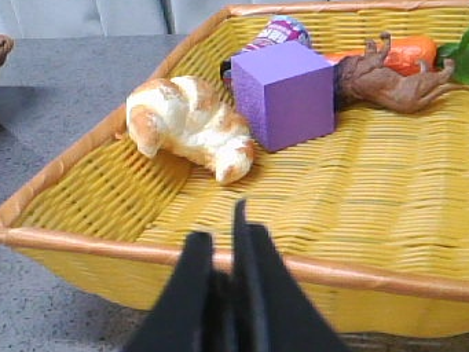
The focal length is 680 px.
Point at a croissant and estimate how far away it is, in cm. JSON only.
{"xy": [179, 114], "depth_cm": 46.7}
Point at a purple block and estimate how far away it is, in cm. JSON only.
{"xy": [282, 83], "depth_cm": 49.1}
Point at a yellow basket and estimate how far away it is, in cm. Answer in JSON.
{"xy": [447, 220], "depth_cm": 40.7}
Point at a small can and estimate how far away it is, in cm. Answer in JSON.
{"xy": [282, 29], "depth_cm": 58.5}
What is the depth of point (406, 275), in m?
0.281
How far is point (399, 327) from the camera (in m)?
0.312
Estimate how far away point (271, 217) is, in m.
0.436
